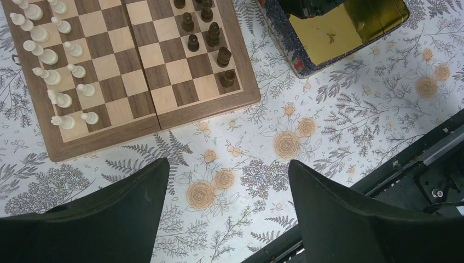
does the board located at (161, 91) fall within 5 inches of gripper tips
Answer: No
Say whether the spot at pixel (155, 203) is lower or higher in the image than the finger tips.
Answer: Lower
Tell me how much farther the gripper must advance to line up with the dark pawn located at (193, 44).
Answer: ~8.0 inches
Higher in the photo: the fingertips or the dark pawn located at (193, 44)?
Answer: The dark pawn located at (193, 44)
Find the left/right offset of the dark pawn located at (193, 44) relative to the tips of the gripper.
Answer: Left by 1.9 inches
